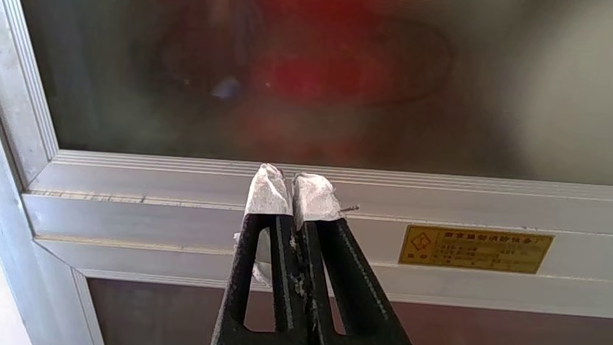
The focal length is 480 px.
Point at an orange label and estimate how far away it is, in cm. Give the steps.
Position in the image: (474, 249)
Edge pixels: (402, 243), (547, 254)
Size in pixels = √((547 − 402)² + (254 − 243)²) = 145 px
Real size ≈ 9.7 cm
Depth = focal length × real size ÷ size in pixels = 480 × 9.7 ÷ 145 = 32.1 cm
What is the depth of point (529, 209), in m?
0.302
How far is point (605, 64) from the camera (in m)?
0.273
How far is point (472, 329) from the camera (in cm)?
36.5
